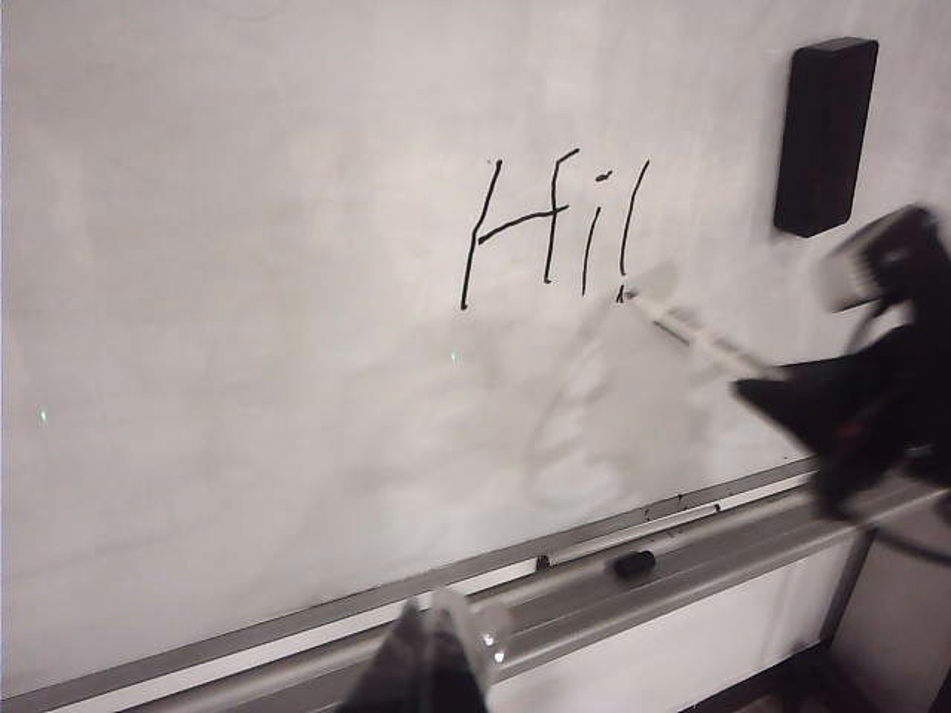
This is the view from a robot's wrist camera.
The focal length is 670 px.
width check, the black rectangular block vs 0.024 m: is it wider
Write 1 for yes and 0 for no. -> 1
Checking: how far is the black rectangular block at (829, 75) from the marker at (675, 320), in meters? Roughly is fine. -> I get 0.18 m.
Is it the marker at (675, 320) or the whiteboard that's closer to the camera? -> The whiteboard.
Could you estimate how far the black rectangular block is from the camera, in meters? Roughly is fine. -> Roughly 0.42 m from the viewpoint.
